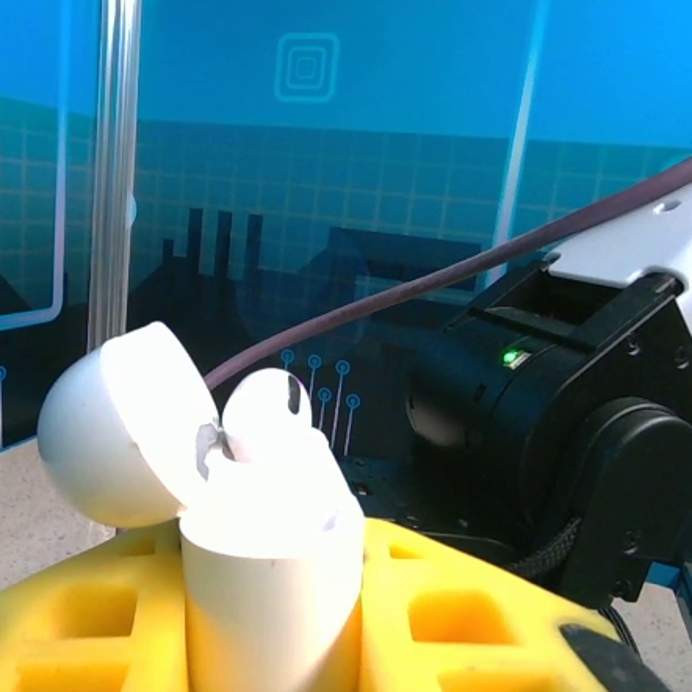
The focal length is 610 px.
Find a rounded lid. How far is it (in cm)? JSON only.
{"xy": [118, 429], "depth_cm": 6.8}
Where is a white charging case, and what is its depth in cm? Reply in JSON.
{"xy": [266, 559], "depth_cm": 5.9}
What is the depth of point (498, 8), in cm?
61.4
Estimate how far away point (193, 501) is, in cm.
7.1
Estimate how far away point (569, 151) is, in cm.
60.8
